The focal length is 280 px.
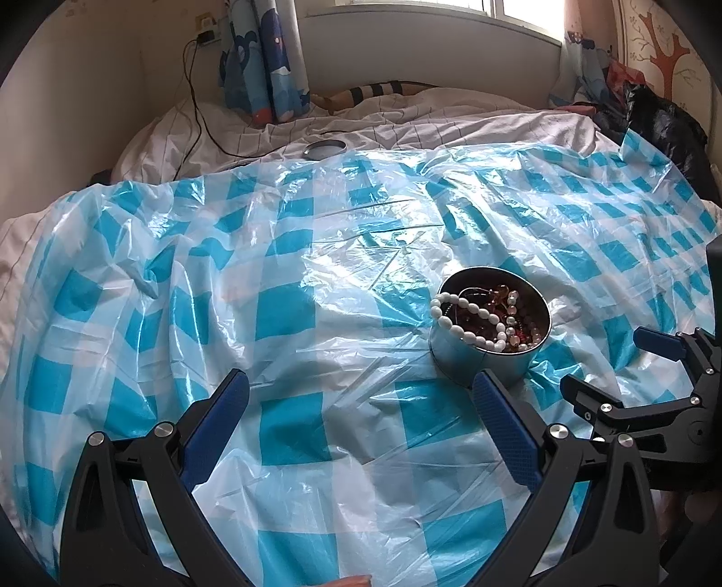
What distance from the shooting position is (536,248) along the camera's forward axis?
27.7cm

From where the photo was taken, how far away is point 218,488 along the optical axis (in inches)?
5.38

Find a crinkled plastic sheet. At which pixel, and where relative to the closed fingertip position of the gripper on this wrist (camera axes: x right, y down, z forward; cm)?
(289,316), offset (-6.0, -1.6, 10.6)

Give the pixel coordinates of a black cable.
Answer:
(194, 99)

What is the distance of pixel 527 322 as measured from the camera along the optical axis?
201 millimetres

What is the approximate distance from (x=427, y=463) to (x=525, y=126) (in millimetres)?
805

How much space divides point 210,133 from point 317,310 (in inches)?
26.37

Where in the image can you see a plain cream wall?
[90, 90]

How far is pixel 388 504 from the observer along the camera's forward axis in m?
0.14

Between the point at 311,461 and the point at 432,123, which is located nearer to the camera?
the point at 311,461

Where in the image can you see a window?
[451, 0]

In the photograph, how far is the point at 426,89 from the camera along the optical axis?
0.77 metres

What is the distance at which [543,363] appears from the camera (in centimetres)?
19.9

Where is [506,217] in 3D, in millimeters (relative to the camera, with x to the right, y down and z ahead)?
(199, -103, 326)

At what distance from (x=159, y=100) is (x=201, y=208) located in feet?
2.41

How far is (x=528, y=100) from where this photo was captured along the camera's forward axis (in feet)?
2.68

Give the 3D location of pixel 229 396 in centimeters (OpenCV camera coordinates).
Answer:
(-5.0, 4.0, 9.4)

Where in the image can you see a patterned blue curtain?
(266,59)

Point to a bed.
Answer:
[474, 113]

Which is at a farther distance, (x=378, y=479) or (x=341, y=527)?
(x=378, y=479)

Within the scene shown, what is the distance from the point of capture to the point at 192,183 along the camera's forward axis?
0.45 meters

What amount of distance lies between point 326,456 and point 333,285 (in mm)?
152

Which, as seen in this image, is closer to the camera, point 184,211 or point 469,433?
point 469,433
